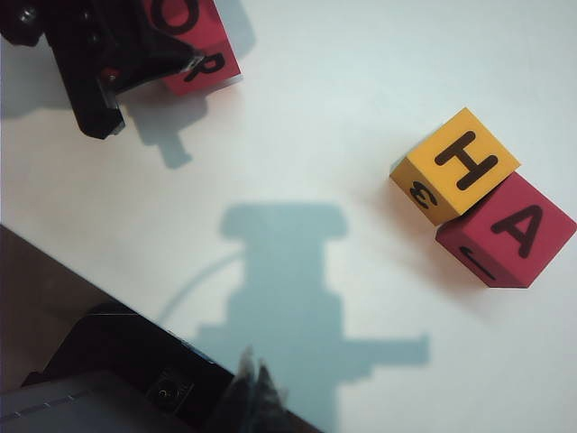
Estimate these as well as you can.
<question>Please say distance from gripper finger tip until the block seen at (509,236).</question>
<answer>It measures 205 mm.</answer>
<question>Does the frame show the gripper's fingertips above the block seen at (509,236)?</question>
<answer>No.</answer>
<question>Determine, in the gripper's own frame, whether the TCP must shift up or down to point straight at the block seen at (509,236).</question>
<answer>Move the gripper down.</answer>
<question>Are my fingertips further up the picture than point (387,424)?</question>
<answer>Yes.</answer>
